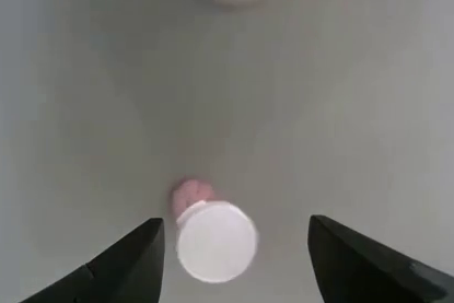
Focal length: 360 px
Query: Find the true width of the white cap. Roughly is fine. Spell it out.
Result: three centimetres
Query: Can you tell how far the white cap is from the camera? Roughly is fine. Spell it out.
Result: twelve centimetres
